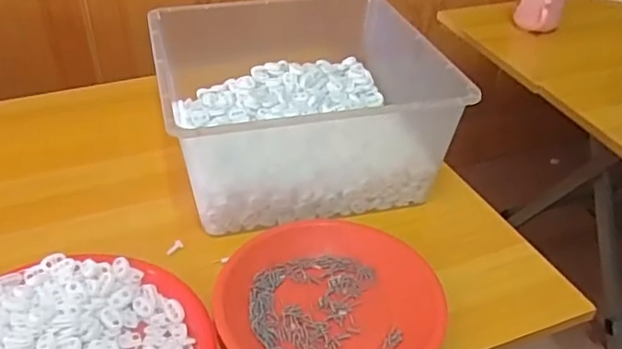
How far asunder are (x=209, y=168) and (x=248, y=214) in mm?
65

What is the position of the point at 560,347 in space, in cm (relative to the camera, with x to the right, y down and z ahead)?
(44.1, 30.6, 107.1)

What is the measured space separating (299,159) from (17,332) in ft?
1.01

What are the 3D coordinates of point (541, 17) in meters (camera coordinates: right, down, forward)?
(0.361, -0.247, 0.946)

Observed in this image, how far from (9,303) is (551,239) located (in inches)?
37.47

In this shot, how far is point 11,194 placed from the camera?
2.105ft

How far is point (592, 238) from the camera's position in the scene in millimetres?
1061

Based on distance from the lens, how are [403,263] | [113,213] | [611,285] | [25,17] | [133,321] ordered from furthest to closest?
1. [611,285]
2. [25,17]
3. [113,213]
4. [403,263]
5. [133,321]

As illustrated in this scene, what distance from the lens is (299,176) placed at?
61.1cm

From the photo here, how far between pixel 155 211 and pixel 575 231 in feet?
2.59

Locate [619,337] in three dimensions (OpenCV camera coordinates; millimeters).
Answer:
(537, 283, 1058)

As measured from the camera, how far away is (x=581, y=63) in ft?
3.55

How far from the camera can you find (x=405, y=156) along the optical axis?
0.63m

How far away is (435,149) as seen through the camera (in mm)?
621

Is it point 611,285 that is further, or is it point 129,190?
point 611,285

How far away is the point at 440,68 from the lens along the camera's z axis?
2.066ft

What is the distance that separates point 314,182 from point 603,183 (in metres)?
0.64

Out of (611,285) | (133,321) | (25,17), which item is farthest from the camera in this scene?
(611,285)

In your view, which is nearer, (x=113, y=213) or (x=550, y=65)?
(x=113, y=213)

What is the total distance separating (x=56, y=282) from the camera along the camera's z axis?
0.50 meters

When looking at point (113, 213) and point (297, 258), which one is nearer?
point (297, 258)

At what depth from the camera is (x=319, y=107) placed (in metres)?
0.72

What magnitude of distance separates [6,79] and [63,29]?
0.404 ft
